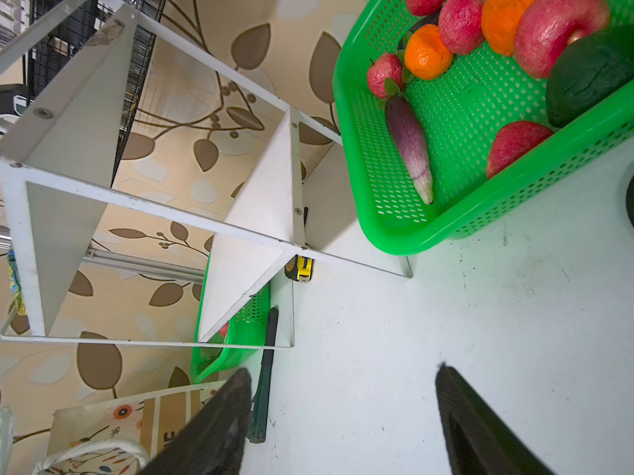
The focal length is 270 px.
From the viewpoint of this photo, pixel (x=172, y=379) is 0.806 metres away.
From the look of it, pixel (x=604, y=352) is 0.162 metres from the camera.
Of pixel (x=286, y=403) and pixel (x=380, y=330), nearest the camera position is pixel (x=380, y=330).
Measured in 3D, the distance from pixel (x=503, y=154) to pixel (x=286, y=403) is 0.477 metres.
The scene depth at pixel (x=114, y=143) is 0.356 metres.
Along the camera's viewing axis, pixel (x=619, y=272) is 0.164 metres out.
